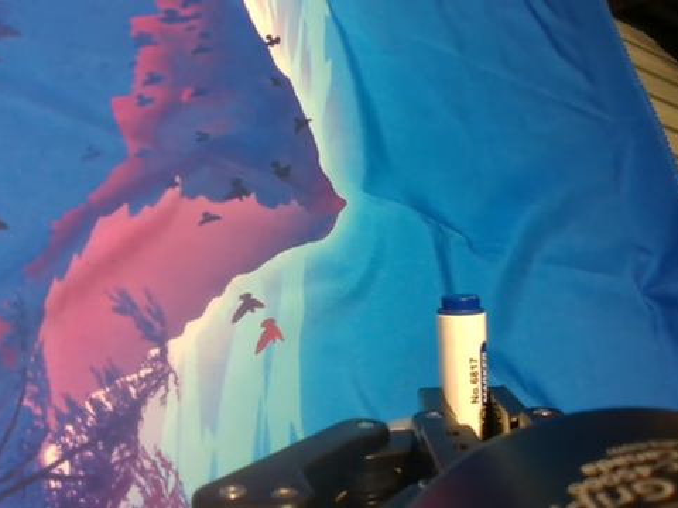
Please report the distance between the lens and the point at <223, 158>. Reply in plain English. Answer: 38.9 centimeters, roughly.
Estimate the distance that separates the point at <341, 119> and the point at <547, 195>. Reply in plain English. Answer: About 18.0 centimeters.
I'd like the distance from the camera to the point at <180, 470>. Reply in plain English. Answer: I'd say 28.2 centimeters.
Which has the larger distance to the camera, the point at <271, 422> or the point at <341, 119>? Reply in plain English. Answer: The point at <341, 119>, I'd say.
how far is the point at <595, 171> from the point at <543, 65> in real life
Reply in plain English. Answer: Best guess: 13.2 centimeters.
